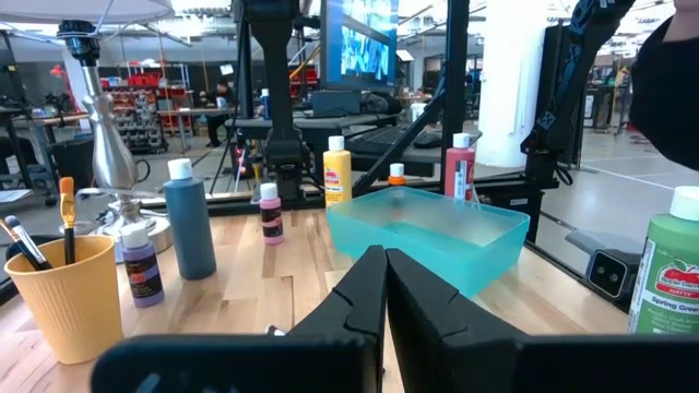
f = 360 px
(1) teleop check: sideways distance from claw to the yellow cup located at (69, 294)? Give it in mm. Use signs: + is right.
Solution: -269
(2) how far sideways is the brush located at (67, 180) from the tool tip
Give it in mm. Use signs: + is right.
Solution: -294
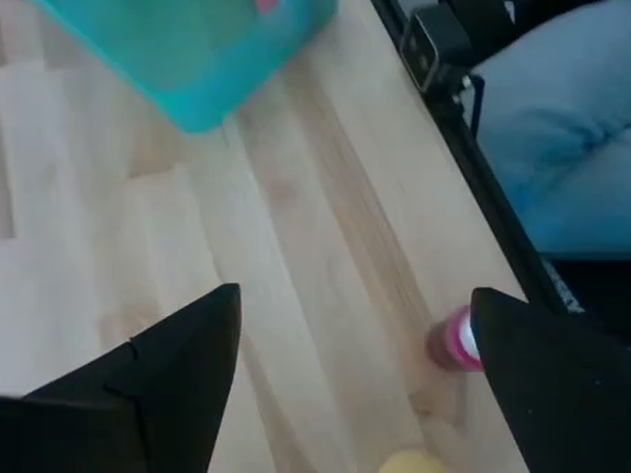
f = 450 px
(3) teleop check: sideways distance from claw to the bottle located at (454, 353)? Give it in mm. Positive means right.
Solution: +58
